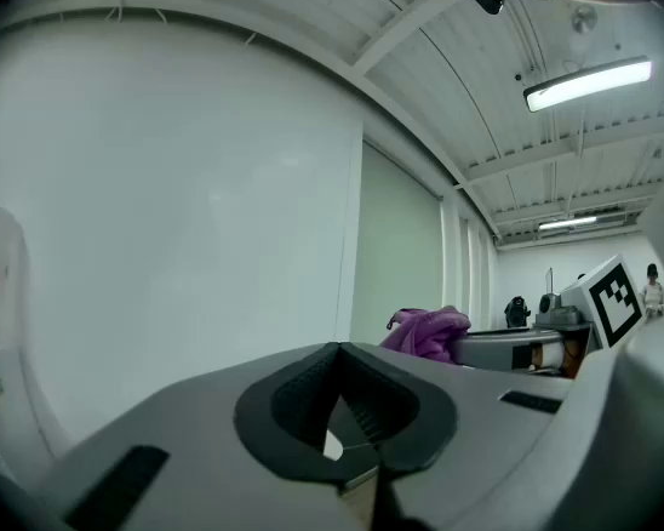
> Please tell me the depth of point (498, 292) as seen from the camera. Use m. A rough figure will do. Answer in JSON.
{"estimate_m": 3.54}
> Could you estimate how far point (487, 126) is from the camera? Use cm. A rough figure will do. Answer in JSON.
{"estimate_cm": 128}
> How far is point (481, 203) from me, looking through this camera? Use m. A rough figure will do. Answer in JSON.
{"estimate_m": 2.36}
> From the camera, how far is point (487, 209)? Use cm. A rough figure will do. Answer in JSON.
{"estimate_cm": 269}
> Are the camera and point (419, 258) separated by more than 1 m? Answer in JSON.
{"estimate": true}
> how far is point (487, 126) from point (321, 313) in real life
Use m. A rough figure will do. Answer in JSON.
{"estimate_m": 2.47}
